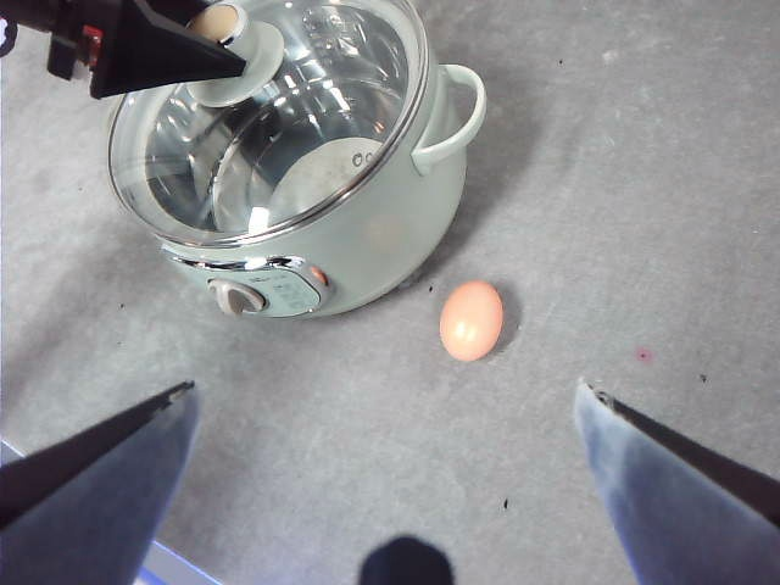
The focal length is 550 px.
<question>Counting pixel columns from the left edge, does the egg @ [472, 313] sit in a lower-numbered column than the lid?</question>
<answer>No.</answer>
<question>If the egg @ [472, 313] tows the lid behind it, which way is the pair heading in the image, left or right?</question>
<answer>Right.</answer>
